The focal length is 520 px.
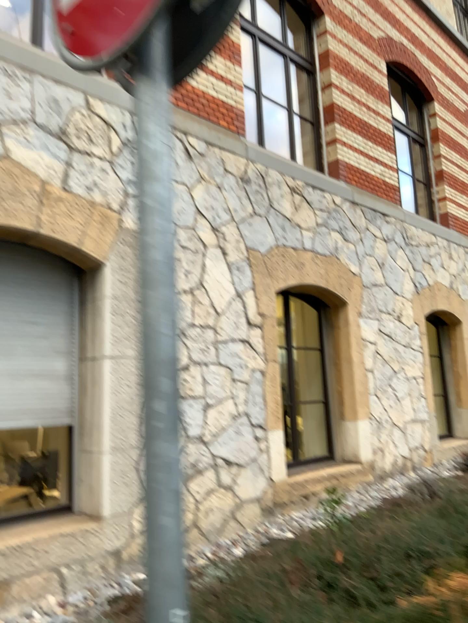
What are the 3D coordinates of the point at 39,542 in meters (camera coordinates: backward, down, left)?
(-3.25, 1.48, 1.21)

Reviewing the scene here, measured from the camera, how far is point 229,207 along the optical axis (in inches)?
196

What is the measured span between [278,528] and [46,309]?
2.63m

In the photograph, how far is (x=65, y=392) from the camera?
154 inches

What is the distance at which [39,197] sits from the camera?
3609 mm

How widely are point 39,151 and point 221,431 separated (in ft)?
8.66

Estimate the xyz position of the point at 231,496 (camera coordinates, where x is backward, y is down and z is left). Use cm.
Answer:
(-447, 164, 1)

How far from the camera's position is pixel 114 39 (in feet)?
3.54

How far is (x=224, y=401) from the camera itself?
14.9 ft

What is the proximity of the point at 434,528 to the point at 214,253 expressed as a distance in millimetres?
2757

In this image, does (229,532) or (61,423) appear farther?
(229,532)

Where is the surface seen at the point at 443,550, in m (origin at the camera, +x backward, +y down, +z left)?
(-2.85, 1.34, -1.15)

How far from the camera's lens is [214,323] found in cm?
455

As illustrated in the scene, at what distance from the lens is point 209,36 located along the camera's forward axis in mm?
1199

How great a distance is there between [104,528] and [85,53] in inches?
126

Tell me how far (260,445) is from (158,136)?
4.05m

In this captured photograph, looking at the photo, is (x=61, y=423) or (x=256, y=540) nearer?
(x=61, y=423)

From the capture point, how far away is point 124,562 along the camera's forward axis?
3.56 m

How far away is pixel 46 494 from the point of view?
3.76m

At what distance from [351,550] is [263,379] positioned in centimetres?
207
